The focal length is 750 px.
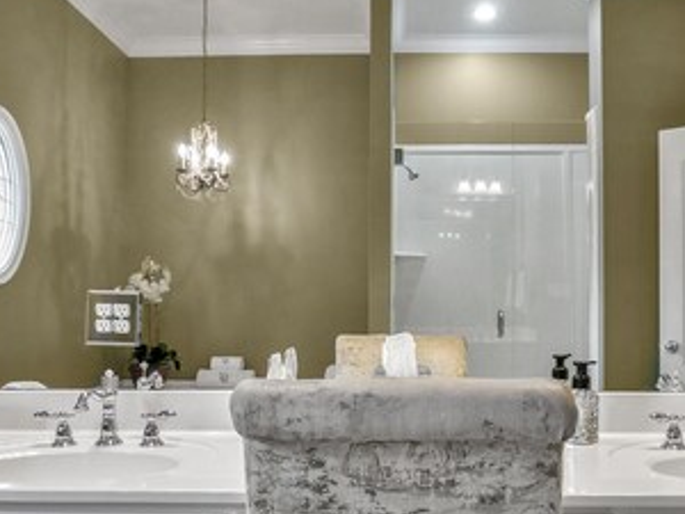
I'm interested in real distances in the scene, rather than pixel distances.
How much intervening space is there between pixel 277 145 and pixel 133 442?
0.81 metres

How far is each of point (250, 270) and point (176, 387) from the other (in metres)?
0.35

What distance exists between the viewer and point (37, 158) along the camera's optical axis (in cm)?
195

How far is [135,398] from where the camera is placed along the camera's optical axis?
188 centimetres

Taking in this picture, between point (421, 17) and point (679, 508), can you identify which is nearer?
point (679, 508)

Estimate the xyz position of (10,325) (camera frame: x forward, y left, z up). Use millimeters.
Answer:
(1929, 860, -181)

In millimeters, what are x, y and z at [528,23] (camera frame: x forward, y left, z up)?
(1869, -454, 563)

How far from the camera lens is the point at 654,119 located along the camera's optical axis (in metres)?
1.86

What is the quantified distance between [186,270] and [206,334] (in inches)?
6.7

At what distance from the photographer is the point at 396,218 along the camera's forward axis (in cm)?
186

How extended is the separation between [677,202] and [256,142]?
1051mm

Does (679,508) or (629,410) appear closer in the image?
(679,508)

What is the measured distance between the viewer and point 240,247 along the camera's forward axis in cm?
189

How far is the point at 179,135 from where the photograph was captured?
6.32 feet

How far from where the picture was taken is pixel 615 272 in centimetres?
182

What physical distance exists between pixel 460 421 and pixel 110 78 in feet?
4.77

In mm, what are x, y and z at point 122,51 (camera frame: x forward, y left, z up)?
(1946, 559, 516)

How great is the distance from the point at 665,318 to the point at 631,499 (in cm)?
75

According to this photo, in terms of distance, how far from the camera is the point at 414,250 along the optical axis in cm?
185

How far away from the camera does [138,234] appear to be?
6.24 ft
